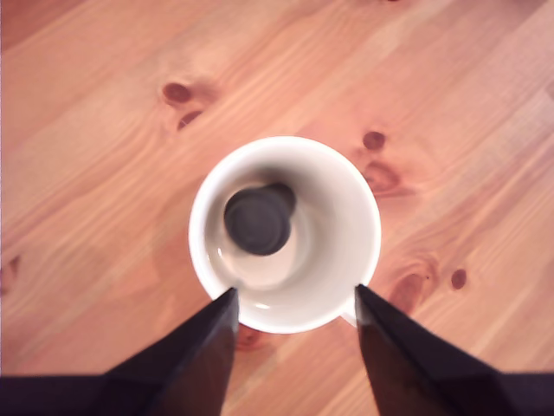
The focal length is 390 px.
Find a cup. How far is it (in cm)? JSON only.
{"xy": [273, 285], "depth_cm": 25.3}
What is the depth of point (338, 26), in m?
0.299
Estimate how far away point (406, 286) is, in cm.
28.7
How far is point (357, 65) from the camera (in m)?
0.299
